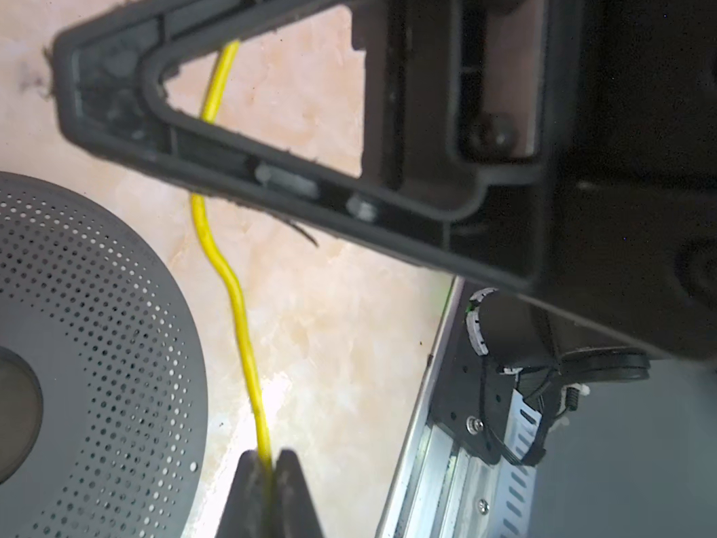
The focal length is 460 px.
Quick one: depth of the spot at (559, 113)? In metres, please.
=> 0.075 m.
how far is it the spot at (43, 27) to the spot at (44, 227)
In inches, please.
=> 6.8 in.
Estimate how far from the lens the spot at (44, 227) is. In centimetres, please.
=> 18.6 cm.
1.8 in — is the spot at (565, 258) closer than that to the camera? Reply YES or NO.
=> NO.
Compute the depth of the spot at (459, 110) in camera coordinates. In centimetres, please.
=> 8.0 cm.
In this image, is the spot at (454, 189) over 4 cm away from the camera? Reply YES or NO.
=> YES.
